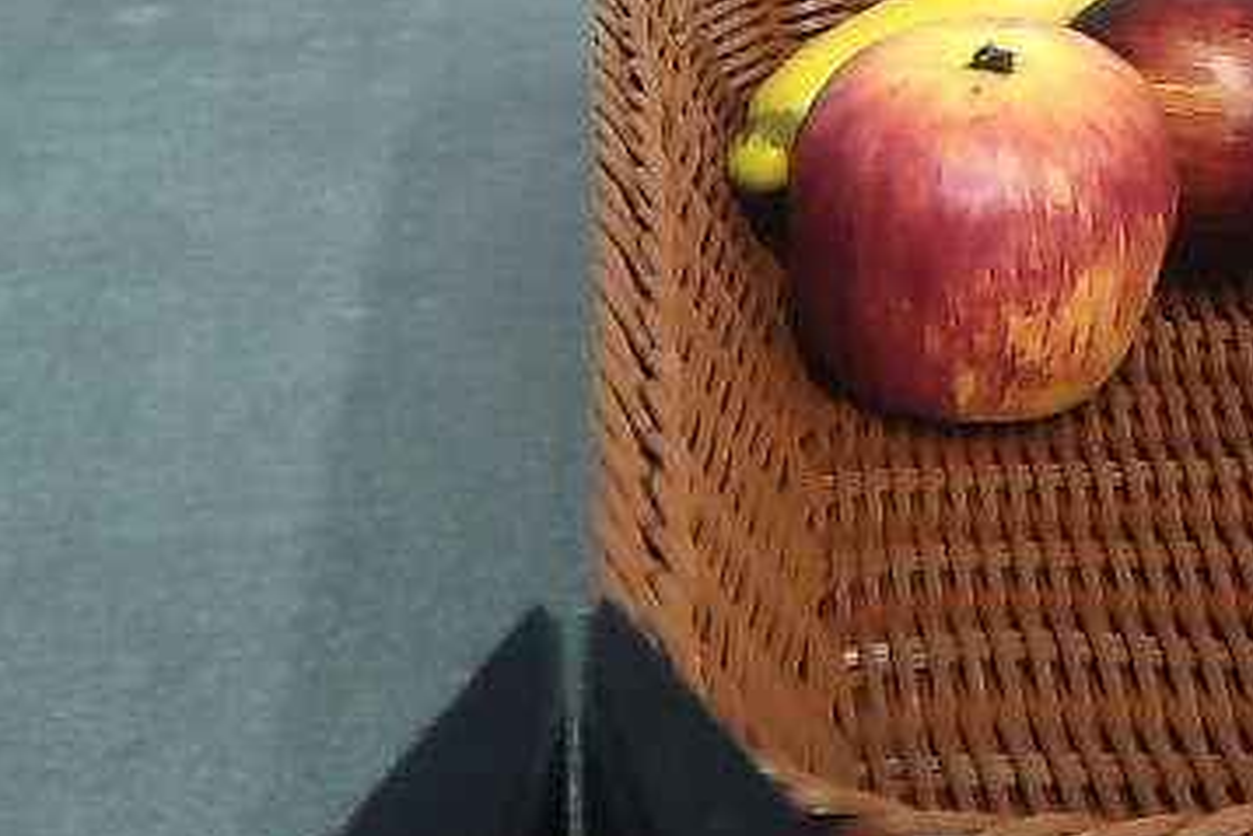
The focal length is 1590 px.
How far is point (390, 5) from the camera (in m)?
0.519
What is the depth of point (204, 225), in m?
0.409
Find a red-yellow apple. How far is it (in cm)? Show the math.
Pixel: (981, 162)
Edges: (980, 19), (980, 421)
Size in pixels = 421 − 19 = 402 px
Physical size ≈ 7.4 cm
Depth = focal length × physical size ÷ size in pixels = 1590 × 7.4 ÷ 402 = 29.3 cm
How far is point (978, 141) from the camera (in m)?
0.271
